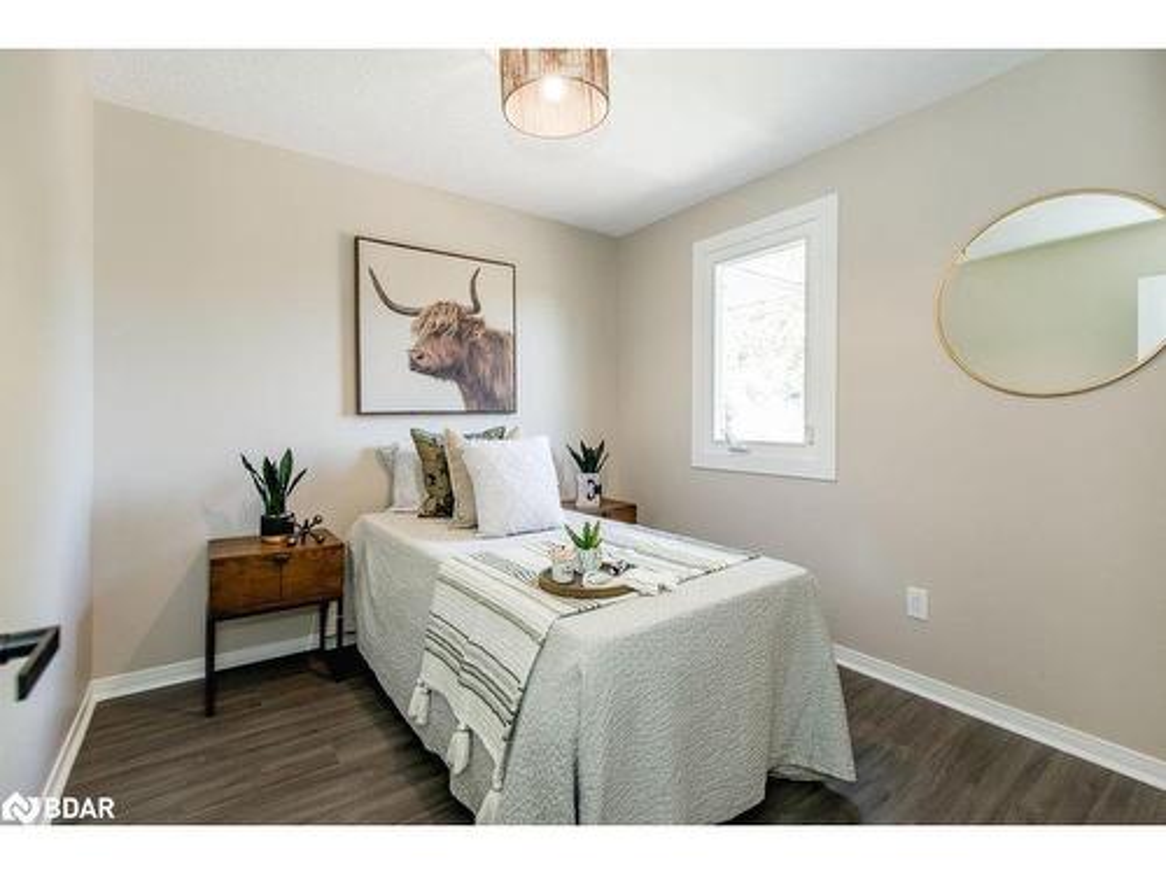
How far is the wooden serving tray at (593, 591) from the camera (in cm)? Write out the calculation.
Edge pixels: (538, 576), (634, 592)
True size ≈ 26.8 cm
Size in pixels = sqrt((634 - 538)^2 + (592 - 576)^2) = 97 px
Focal length ≈ 530 px
Distance from the camera = focal length * true size / size in pixels = 530 * 26.8 / 97 = 146.4 cm
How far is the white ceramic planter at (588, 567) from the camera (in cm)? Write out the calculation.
Edge pixels: (588, 547), (588, 583)
True size ≈ 10.6 cm
Size in pixels = 583 - 547 = 36 px
Distance from the camera = focal length * true size / size in pixels = 530 * 10.6 / 36 = 156.1 cm
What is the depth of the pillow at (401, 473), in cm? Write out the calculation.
Edge pixels: (394, 443), (411, 512)
True size ≈ 36.4 cm
Size in pixels = sqrt((411 - 394)^2 + (512 - 443)^2) = 71 px
Distance from the camera = focal length * true size / size in pixels = 530 * 36.4 / 71 = 271.7 cm
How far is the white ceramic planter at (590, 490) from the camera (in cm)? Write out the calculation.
Edge pixels: (588, 472), (588, 511)
True size ≈ 23.8 cm
Size in pixels = 511 - 472 = 39 px
Distance from the camera = focal length * true size / size in pixels = 530 * 23.8 / 39 = 323.4 cm
